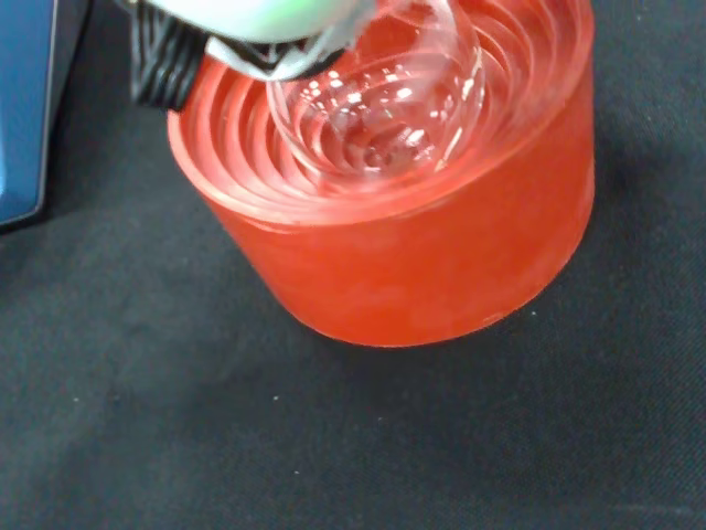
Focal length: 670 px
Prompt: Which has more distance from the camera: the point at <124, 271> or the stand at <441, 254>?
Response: The point at <124, 271>.

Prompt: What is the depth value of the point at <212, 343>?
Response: 17.7 cm.

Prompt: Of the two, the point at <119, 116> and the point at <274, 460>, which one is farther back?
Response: The point at <119, 116>.

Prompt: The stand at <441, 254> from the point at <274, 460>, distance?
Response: 6.2 cm.

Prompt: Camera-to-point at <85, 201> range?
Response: 22.5 cm.

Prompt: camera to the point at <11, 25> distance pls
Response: 22.6 cm.

